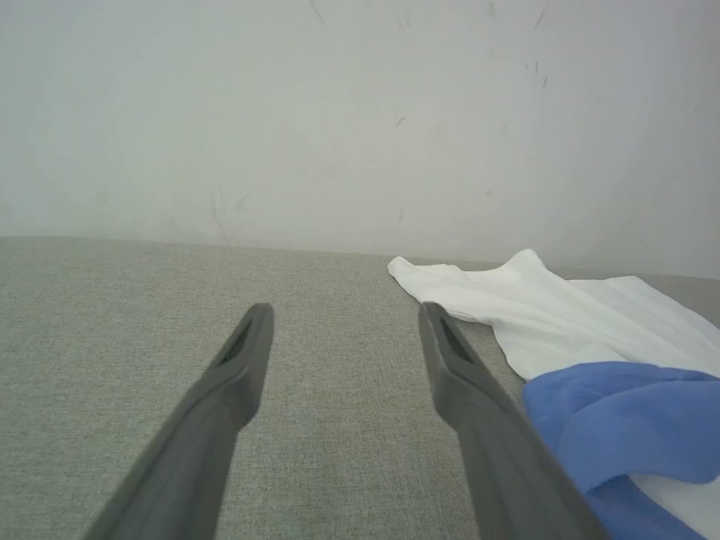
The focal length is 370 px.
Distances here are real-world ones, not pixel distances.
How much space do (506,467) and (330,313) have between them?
239 mm

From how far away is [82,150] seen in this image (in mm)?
440

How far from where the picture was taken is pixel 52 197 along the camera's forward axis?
469mm

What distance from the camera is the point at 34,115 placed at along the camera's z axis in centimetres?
41.0

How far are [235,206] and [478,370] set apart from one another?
490mm

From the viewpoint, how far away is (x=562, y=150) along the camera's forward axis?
19.95 inches

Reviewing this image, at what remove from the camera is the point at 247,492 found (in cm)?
16.7

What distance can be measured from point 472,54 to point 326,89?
0.178m

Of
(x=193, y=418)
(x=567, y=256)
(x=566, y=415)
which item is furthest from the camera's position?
(x=567, y=256)

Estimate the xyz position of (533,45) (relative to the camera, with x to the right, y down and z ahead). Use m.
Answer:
(0.207, -0.269, 0.425)

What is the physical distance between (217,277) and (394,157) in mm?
287

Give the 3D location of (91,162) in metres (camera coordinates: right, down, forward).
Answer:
(-0.338, -0.135, 0.450)

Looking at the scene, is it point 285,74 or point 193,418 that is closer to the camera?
point 193,418

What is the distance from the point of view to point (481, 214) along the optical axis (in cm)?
55.7

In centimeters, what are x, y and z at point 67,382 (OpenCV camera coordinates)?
(-16.5, 6.3, 20.3)

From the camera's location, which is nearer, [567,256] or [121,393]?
[121,393]

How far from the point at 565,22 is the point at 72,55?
55.6cm

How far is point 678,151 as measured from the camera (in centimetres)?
51.1

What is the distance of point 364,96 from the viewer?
0.442 meters

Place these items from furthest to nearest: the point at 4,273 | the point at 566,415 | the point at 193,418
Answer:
the point at 4,273
the point at 566,415
the point at 193,418

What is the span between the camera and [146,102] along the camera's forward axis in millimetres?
419

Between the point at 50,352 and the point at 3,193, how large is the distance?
15.31 inches

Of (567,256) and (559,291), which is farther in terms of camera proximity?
(567,256)
